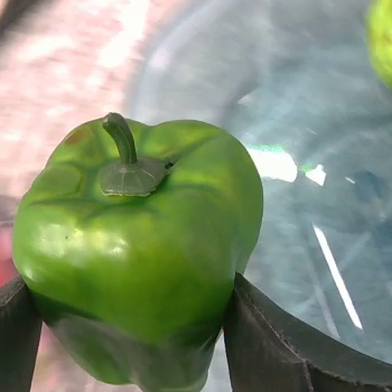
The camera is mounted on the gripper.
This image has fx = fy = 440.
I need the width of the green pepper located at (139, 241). Close to 64 millimetres.
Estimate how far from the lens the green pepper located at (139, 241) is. It's 108 millimetres away.
